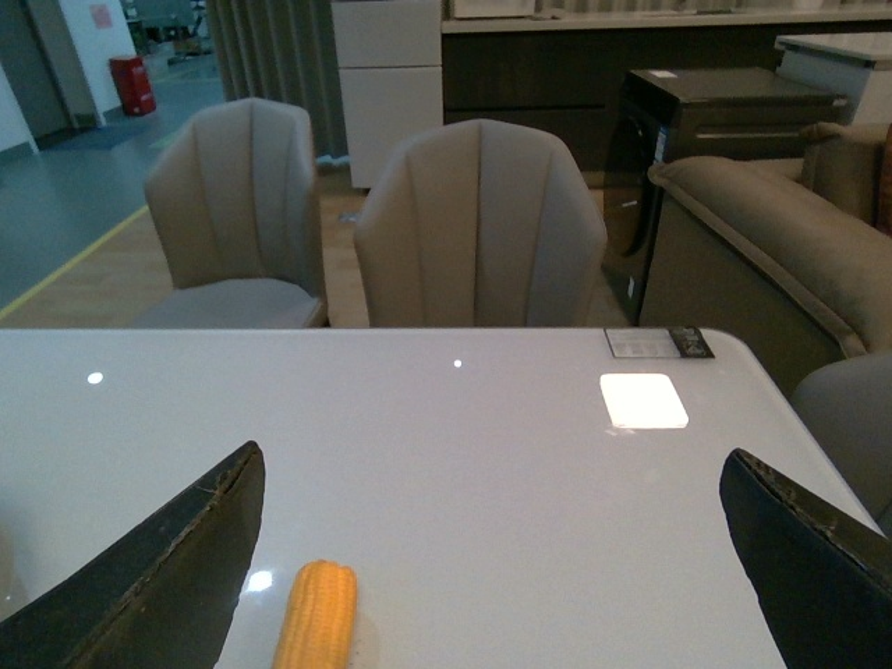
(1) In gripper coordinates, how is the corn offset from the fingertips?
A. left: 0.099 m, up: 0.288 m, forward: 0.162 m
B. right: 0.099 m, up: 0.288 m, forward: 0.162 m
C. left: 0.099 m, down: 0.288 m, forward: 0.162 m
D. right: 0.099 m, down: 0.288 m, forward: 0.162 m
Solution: C
